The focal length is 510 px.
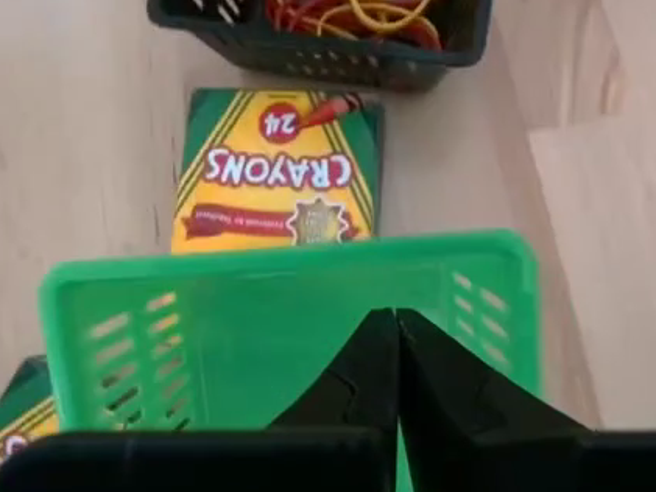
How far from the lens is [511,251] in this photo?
110 mm

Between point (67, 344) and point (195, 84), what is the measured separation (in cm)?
14.4

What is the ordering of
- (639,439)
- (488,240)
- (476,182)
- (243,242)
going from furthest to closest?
(476,182) → (243,242) → (488,240) → (639,439)

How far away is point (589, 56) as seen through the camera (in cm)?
21.1

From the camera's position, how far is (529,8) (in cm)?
21.8

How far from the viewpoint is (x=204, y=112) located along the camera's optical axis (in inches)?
7.69

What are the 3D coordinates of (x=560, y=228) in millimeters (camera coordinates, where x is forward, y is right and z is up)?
(200, 94, 7)

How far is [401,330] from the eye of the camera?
0.092 meters

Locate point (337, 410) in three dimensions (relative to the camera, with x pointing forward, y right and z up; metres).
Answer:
(0.064, 0.001, -0.021)

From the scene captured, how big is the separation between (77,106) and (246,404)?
6.12 inches

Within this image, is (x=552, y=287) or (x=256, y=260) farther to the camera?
(x=552, y=287)

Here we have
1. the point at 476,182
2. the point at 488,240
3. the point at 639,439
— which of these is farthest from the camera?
the point at 476,182

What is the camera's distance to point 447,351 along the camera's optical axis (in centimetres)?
8.2

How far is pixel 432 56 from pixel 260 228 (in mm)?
83

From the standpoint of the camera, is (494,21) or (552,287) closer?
(552,287)

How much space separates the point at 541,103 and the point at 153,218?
0.173 metres

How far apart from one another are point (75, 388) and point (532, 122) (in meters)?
0.191

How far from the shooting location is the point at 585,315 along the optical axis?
0.633ft

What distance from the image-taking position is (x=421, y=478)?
0.267ft

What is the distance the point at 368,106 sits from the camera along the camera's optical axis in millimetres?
190

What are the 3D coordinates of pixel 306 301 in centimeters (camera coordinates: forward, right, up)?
(18.6, -0.8, -2.0)

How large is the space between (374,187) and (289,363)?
0.236 feet

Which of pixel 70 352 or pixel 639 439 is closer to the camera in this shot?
pixel 639 439
